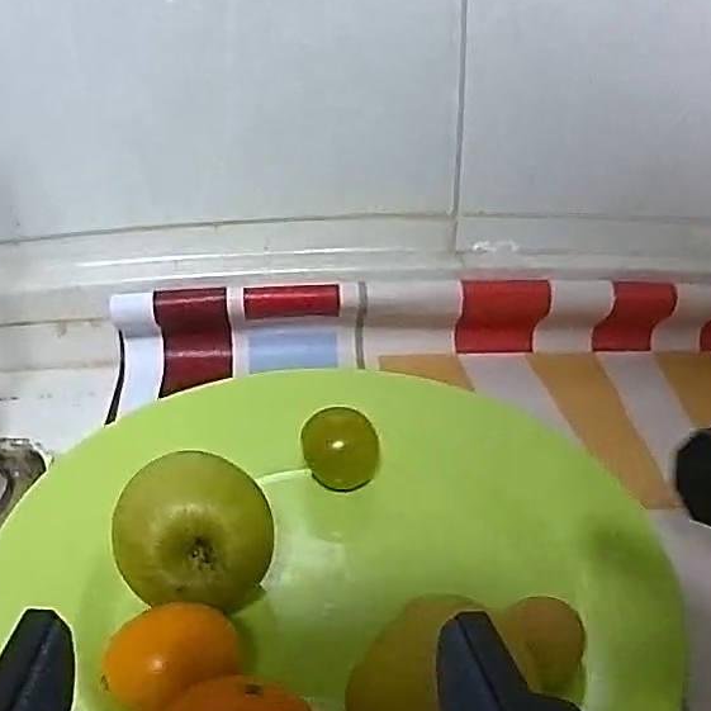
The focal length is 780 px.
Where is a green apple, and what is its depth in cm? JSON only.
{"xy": [192, 525], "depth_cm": 21.9}
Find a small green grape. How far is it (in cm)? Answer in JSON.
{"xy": [339, 446], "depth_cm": 27.1}
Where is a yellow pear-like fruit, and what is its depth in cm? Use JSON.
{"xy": [397, 707], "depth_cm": 16.9}
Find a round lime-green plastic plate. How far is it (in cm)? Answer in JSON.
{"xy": [592, 505], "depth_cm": 25.1}
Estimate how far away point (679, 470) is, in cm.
14.0
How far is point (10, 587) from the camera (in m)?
0.235
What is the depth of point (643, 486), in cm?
28.2
